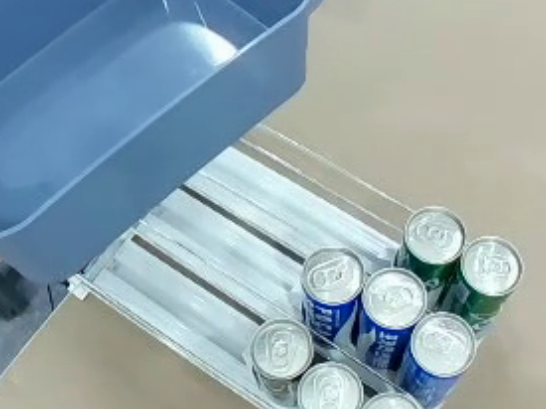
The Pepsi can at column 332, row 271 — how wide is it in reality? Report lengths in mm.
About 44 millimeters.
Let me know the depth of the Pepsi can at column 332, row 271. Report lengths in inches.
About 22.4 inches.
